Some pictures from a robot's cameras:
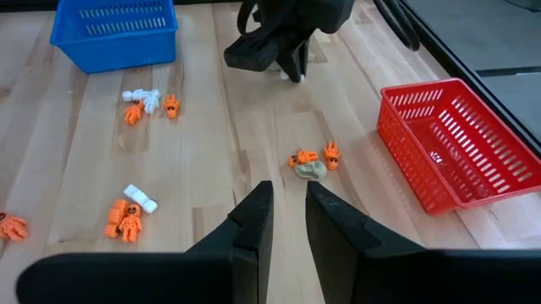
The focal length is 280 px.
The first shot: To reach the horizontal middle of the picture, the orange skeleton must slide right.
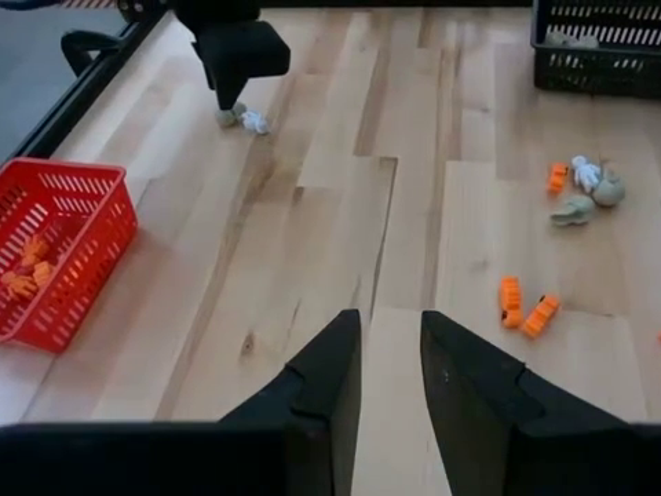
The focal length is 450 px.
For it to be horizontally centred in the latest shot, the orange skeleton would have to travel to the left.
